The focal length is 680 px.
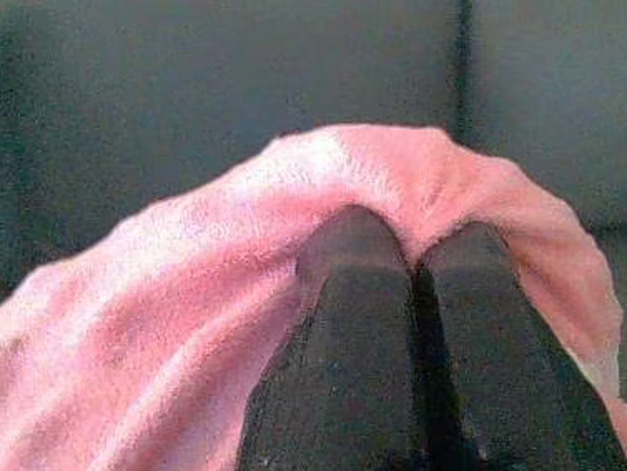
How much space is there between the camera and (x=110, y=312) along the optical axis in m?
0.111

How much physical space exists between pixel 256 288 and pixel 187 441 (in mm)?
25

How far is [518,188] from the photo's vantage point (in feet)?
0.366

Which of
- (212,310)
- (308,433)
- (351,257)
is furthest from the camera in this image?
(212,310)

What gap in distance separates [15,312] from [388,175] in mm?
71

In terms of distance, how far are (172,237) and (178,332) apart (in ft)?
0.054

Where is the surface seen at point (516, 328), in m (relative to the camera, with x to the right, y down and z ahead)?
(0.021, 0.010, 0.070)

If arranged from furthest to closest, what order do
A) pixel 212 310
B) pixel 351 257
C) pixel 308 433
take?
pixel 212 310, pixel 351 257, pixel 308 433

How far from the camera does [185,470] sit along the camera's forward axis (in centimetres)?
9.4

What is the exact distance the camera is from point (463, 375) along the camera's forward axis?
6.5 centimetres

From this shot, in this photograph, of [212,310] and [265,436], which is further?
[212,310]

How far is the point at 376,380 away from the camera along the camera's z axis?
6.3 cm

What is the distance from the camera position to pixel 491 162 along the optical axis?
11.5cm

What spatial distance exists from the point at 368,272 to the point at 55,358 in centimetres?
5.9

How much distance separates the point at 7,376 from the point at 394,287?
73 mm

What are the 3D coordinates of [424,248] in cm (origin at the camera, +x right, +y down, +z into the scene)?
(1.6, 0.2, 9.7)

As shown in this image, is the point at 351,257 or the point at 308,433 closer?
the point at 308,433

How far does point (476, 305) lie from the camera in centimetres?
7.3

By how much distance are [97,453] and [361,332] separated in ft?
0.167

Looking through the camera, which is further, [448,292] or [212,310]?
[212,310]

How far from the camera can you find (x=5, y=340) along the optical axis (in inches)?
4.68

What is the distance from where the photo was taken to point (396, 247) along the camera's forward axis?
0.095m

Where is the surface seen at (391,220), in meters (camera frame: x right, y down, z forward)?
(0.012, -0.002, 0.102)
